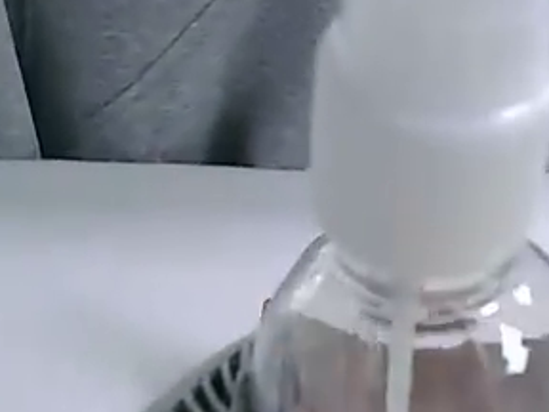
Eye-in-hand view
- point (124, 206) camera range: 498 millimetres.
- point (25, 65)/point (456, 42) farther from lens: Point (25, 65).
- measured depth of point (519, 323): 96 millimetres.
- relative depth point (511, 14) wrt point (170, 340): -335 millimetres.
